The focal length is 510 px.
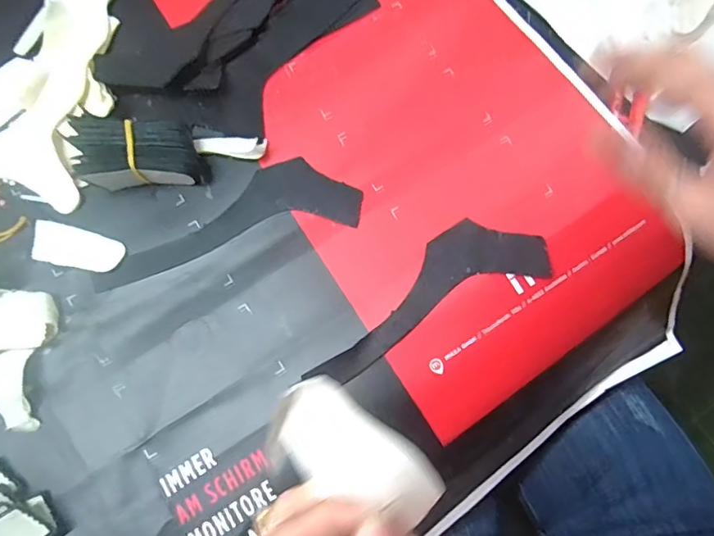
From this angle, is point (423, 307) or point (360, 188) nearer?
point (423, 307)

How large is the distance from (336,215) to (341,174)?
0.107 feet

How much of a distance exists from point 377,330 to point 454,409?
0.235ft

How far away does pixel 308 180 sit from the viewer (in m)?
0.37

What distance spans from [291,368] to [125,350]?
0.363 ft

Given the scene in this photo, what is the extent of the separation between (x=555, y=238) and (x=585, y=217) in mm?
25

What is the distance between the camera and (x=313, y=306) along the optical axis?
13.47 inches

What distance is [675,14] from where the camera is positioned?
371mm

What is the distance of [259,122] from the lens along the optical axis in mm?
376

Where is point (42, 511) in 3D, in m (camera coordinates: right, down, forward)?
(-0.189, 0.147, 0.319)

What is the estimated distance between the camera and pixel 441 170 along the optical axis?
36.1cm

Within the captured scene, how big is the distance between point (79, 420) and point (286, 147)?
227 mm

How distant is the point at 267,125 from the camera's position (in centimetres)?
37.4

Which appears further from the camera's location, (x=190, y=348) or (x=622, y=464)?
(x=622, y=464)

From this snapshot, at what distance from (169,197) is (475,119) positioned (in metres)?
0.23

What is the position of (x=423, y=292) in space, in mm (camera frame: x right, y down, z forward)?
(44, 16, 332)

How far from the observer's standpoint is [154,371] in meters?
0.34

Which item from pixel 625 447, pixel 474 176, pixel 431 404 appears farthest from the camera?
pixel 625 447

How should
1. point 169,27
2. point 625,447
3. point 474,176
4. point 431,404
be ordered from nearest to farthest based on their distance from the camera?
point 431,404
point 474,176
point 169,27
point 625,447

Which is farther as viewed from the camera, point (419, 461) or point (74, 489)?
point (74, 489)

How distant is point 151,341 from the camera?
34.5cm

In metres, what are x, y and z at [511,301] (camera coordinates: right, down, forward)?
(0.103, 0.022, 0.329)

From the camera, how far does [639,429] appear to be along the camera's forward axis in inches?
17.69
